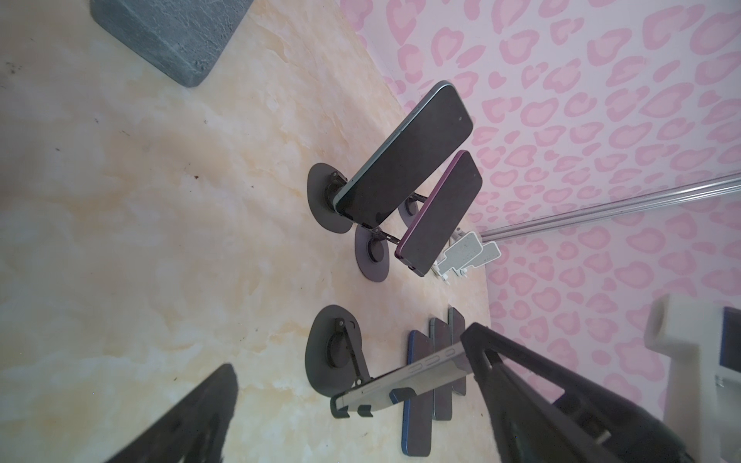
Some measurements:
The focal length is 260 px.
### Is the dark round-based stand located at (325, 180) located on the left relative to the gripper in this image? Write 1 for yes and 0 for no.
1

### teleop check: sideways distance from claw to the purple-edged phone located at (444, 209)? Answer in cm. Answer in a sentence.
I'd say 10.7 centimeters to the right.

### What forward advance puts the fingertips level with the dark round-based stand located at (325, 180)? Answer in cm. Tell me briefly.
About 25.0 centimeters along the axis.

